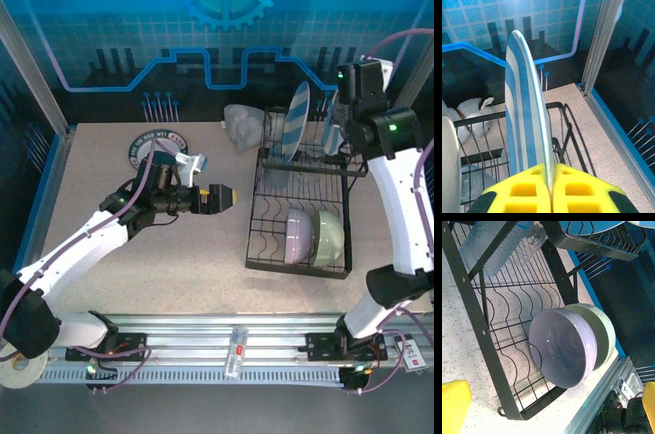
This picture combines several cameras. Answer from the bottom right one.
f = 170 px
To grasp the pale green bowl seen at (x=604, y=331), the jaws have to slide right.
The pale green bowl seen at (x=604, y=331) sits 329 millimeters from the camera.
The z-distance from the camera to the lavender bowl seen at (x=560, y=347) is 380 millimeters.
